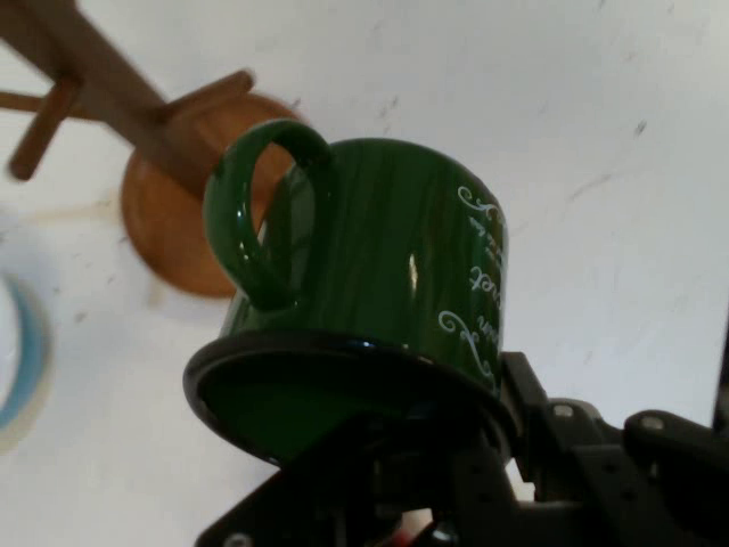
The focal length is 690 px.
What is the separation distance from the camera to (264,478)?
441 millimetres

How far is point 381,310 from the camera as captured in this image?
0.444 feet

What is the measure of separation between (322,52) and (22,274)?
0.267m

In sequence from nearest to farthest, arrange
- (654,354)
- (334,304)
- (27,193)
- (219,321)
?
(334,304)
(654,354)
(219,321)
(27,193)

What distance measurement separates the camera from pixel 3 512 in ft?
1.523

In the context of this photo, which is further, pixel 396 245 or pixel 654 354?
pixel 654 354

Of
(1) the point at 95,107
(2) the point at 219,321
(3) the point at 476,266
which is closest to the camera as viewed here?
(3) the point at 476,266

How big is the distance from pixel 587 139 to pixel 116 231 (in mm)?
328

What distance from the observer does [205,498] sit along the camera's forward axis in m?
0.444

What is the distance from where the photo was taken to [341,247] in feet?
0.482

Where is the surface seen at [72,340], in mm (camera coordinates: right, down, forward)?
(-203, 47, 481)

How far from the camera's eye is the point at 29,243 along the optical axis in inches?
19.70

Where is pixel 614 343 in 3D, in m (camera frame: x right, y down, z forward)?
(0.152, 0.043, 0.422)

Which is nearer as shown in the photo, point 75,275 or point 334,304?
point 334,304

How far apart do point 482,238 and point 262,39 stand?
0.390 meters

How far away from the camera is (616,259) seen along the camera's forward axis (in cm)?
43.3

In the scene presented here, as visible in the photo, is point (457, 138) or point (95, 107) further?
point (457, 138)

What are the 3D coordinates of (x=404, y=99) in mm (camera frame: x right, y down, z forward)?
(27, -120, 479)

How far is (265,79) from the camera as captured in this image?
1.634 feet

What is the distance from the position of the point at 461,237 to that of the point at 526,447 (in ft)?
0.158

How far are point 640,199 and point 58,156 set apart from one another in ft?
1.336

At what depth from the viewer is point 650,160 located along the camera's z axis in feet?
1.450

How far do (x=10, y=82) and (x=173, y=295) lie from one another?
21.8 cm
